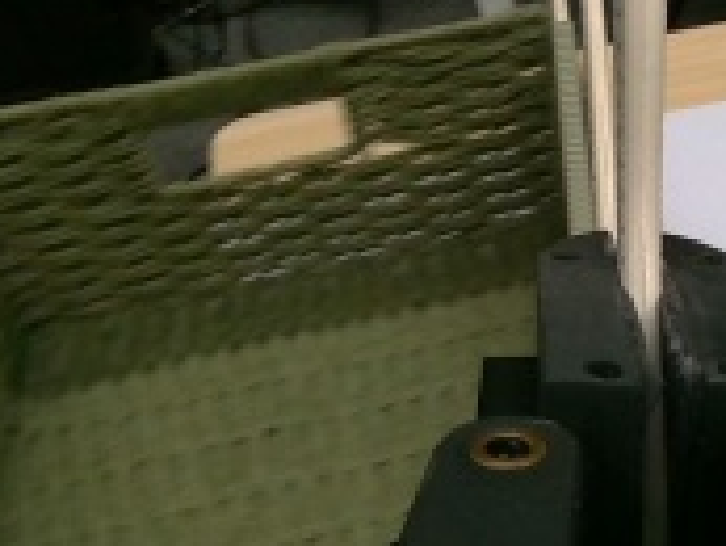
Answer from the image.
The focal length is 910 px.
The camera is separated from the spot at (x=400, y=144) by 40.6 cm.
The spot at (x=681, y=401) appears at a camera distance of 8.1 cm.
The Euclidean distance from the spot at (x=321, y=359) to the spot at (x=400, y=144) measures 10.0 cm.
